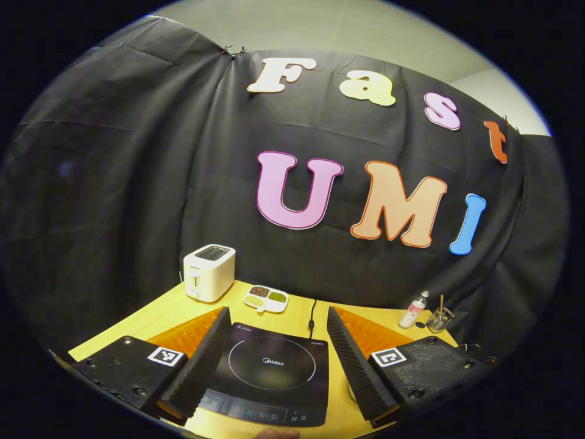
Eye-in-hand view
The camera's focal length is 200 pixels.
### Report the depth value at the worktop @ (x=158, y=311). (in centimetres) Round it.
Roughly 42 cm.

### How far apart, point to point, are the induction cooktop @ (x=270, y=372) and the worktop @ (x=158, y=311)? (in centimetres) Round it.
Roughly 38 cm.

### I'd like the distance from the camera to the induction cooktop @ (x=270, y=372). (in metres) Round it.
Roughly 0.29 m.

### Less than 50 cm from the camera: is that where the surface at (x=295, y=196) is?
Nope.

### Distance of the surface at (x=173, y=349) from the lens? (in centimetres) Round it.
Roughly 7 cm.

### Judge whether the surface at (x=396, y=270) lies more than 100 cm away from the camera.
Nope.

